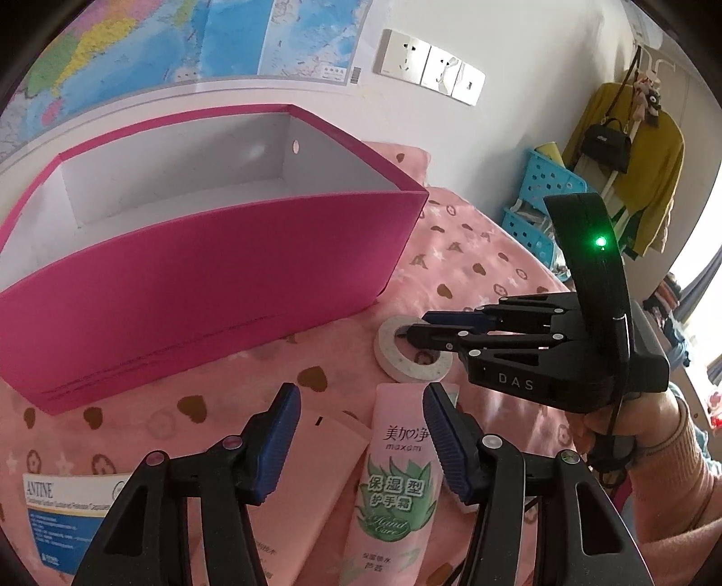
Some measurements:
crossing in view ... 0.
distance camera to the tube seen at (x=397, y=487) (cm) ... 11
the pink carton seen at (x=307, y=478) depth (from camera) (cm) ... 12
